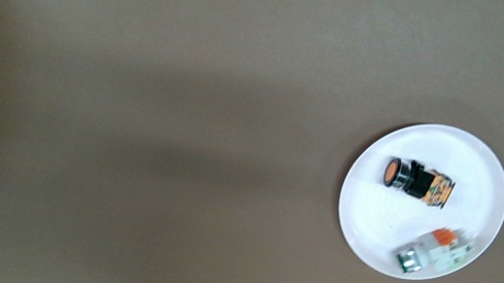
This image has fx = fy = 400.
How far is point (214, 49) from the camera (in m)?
0.425
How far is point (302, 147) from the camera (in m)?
0.451
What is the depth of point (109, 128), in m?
0.457
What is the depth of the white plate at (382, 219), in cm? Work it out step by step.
Actual size ≈ 18.1 cm
Edge pixels: (423, 125), (423, 279)
Size in pixels = 279 − 125 = 154 px
Depth = focal length × actual size ÷ size in pixels = 400 × 18.1 ÷ 154 = 47.0 cm
